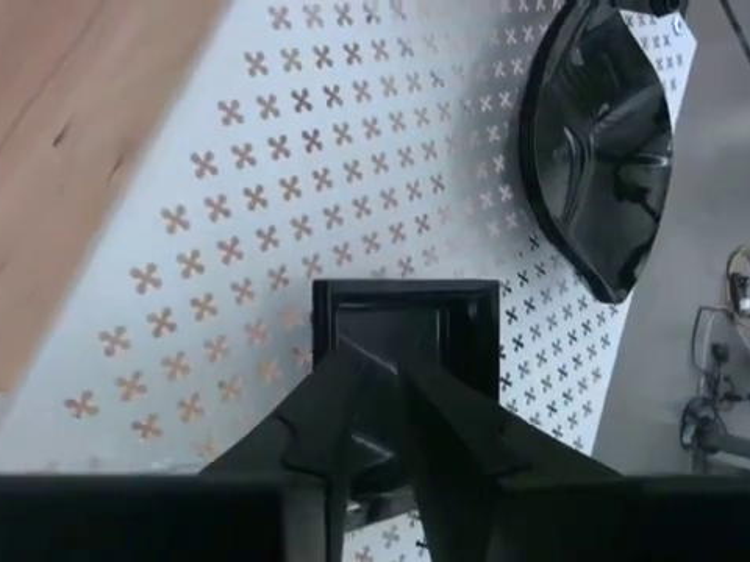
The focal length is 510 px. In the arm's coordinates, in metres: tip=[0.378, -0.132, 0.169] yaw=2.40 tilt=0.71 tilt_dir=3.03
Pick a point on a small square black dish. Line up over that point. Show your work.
Small square black dish: at (405, 330)
Where the gripper would land: (290, 355)
Offset right in the image: about 0.019 m
Offset up in the image: about 0.008 m
Image right, in the arm's axes = (cos(yaw), sin(yaw)) = (cos(2.40), sin(2.40)) = (-0.737, 0.675)
Image up, in the arm's axes = (-sin(yaw), cos(yaw)) = (-0.675, -0.737)
Move = offset right * image right + offset up * image up = 0.019 * (-0.737, 0.675) + 0.008 * (-0.675, -0.737) = (-0.019, 0.007) m
New position = tip + move = (0.378, -0.132) + (-0.019, 0.007) = (0.359, -0.125) m
Length of the move = sqrt((-0.019)^2 + 0.007^2) = 0.02025 m
Lined up already (within 0.02 m)? 0.02025 >= 0.02, so no
